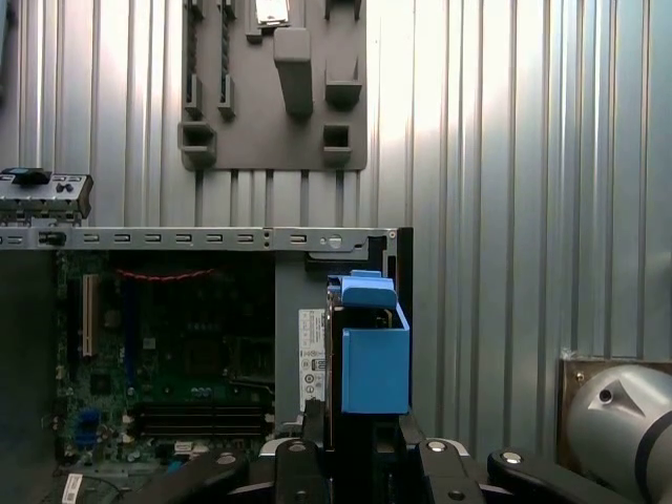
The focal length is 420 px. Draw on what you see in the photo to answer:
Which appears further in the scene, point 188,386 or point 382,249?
point 188,386

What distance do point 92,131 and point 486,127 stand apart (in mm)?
452

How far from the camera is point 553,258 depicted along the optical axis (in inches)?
18.99

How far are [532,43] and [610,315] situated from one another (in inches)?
13.14

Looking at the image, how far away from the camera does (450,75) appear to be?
0.481m

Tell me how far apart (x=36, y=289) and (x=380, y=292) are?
438mm

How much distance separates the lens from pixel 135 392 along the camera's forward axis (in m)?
0.448

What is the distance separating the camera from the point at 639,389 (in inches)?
16.91

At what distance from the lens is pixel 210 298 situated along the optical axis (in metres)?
0.449

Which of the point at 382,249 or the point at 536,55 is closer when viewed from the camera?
the point at 382,249

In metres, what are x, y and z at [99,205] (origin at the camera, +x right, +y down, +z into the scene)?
(-0.269, -0.059, 0.467)

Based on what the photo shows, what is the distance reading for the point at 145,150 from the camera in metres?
0.469

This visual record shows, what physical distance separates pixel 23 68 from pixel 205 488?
0.560m

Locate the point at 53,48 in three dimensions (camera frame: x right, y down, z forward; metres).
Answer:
(-0.320, -0.236, 0.465)

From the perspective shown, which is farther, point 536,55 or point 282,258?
point 536,55

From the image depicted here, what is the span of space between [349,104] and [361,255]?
0.788ft

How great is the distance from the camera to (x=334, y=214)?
474 mm

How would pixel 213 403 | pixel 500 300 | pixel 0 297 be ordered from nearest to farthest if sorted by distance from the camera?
pixel 0 297
pixel 213 403
pixel 500 300

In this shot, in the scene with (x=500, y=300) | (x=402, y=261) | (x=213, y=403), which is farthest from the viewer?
(x=500, y=300)

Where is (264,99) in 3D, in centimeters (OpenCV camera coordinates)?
(-8.1, -17.8, 46.4)

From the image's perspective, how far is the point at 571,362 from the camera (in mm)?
475

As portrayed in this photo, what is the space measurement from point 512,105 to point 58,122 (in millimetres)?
523

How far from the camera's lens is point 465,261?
1.571 feet
